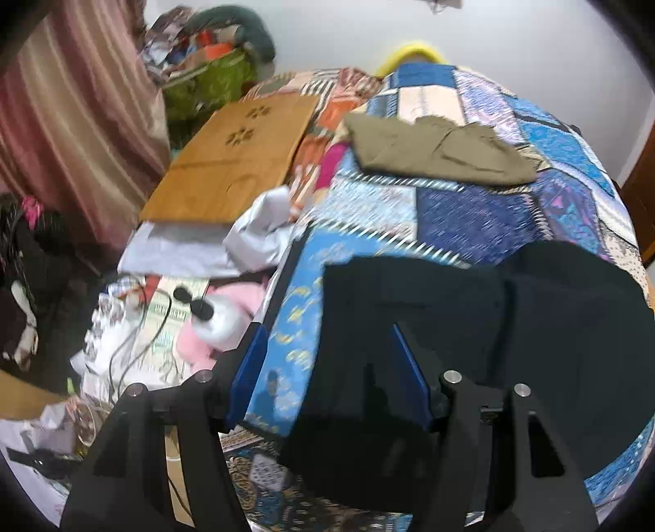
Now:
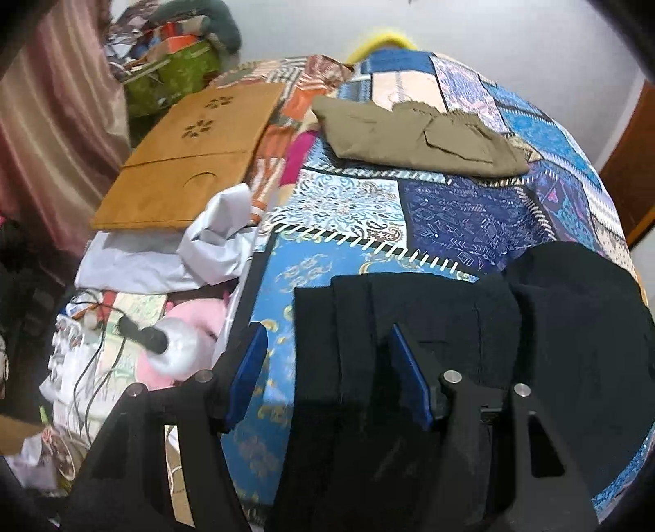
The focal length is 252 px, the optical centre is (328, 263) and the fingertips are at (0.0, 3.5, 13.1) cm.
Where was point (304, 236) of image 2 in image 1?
[332, 229]
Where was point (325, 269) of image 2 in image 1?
[347, 254]
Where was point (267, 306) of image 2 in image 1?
[300, 284]
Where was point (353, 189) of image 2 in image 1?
[376, 194]
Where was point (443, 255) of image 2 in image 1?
[446, 248]
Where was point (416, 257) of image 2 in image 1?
[421, 248]
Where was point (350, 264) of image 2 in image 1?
[367, 251]
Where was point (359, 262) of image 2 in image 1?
[374, 249]
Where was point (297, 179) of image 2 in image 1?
[330, 185]
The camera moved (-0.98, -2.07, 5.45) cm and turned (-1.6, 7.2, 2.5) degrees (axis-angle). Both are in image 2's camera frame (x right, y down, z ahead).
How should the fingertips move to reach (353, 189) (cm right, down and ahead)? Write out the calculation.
In image 1: (376, 194)
Lens distortion: too large to triangulate
Depth ≈ 29.0 cm
Right of the camera ≈ 3.0 cm
Down from the camera ≈ -8.9 cm
Offset = (right, down, depth) - fingertips = (3.0, -8.9, 29.0) - (0.0, 3.5, 13.1) = (3.0, -12.4, 15.9) cm
Between the fingers? no
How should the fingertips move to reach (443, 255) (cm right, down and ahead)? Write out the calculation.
In image 1: (446, 248)
Lens distortion: small
With the camera's turn undone = (446, 248) rotated by (1.6, -7.2, -2.5) degrees = (409, 238)
Parallax in x = 409 - 443 = -34 px
Pixels from centre = 409 - 328 = 81 px
Depth = (focal length · move right - pixels from centre · move ahead) / parallax = (252 · (-0.98) - 81 · 5.45) / (-34) = (-246.96 - 441.45) / (-34) = -688.41 / (-34) = 20.2 cm
Right of the camera ≈ 10.0 cm
Down from the camera ≈ -0.7 cm
Offset = (right, down, depth) - fingertips = (10.0, -0.7, 20.2) - (0.0, 3.5, 13.1) = (10.0, -4.2, 7.1) cm
Between the fingers? no
